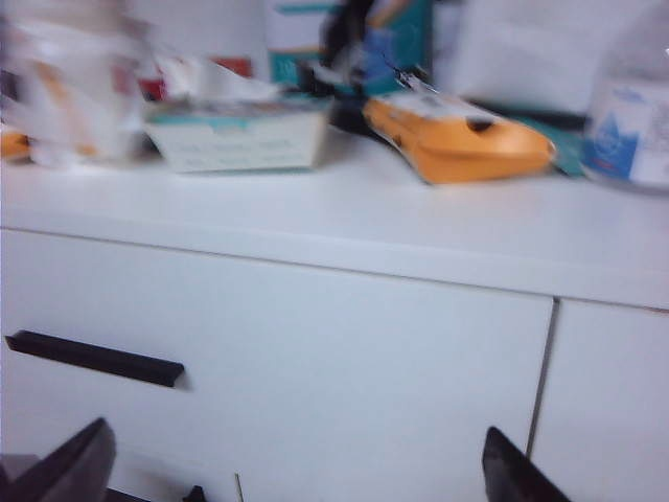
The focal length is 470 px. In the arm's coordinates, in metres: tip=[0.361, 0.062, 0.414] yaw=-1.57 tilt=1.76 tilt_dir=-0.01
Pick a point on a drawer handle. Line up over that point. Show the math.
Drawer handle: pixel (94, 357)
Going straight down, the gripper lands: below the picture
Error right in the picture ≈ -0.171 m
Error up in the picture ≈ 0.205 m
Picture right, in the arm's axes = (cos(yaw), sin(yaw)) = (cos(-1.57), sin(-1.57)) = (0.001, -1.000)
Picture up, in the arm's axes = (-sin(yaw), cos(yaw)) = (1.000, 0.001)
Move = error right × picture right + error up × picture up = -0.171 × (0.001, -1.000) + 0.205 × (1.000, 0.001) = (0.205, 0.171) m
Target = tip + move = (0.361, 0.062) + (0.205, 0.171) = (0.566, 0.233) m
Distance to move = √(0.205² + 0.171²) = 0.267 m
Lined up before moving (within 0.02 m)? 0.267 ≥ 0.02, so no
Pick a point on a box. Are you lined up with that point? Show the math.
Box: pixel (240, 135)
Going straight down, the gripper lands: below the picture
Error right in the picture ≈ -0.064 m
Error up in the picture ≈ 0.262 m
Picture right, in the arm's axes = (cos(yaw), sin(yaw)) = (cos(-1.57), sin(-1.57)) = (0.001, -1.000)
Picture up, in the arm's axes = (-sin(yaw), cos(yaw)) = (1.000, 0.001)
Move = error right × picture right + error up × picture up = -0.064 × (0.001, -1.000) + 0.262 × (1.000, 0.001) = (0.262, 0.064) m
Target = tip + move = (0.361, 0.062) + (0.262, 0.064) = (0.623, 0.126) m
Distance to move = √(0.262² + 0.064²) = 0.270 m
Lined up (within 0.02 m)? 0.270 ≥ 0.02, so no
